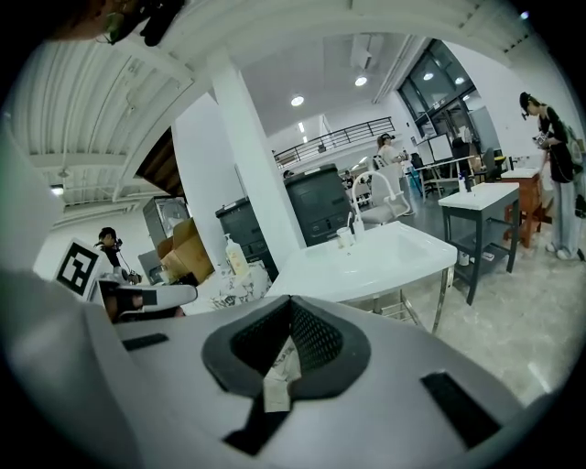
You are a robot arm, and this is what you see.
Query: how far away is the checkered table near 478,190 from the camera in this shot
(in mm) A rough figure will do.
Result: not in the image
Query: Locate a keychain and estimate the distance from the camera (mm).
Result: not visible
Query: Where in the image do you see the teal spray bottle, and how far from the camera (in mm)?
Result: not in this picture
